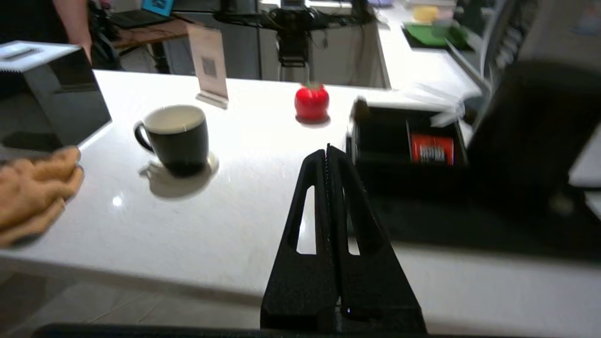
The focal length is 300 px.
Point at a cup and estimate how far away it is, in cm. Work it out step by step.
Pixel: (181, 135)
Opposite edges: (157, 109), (206, 163)
Size in the image = √((206 − 157)² + (163 − 109)²) = 73 px
Real size ≈ 11.5 cm
Depth = focal length × real size / size in the image = 300 × 11.5 / 73 = 47.3 cm
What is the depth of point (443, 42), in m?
1.048
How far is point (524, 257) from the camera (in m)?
0.370
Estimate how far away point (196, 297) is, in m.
0.346
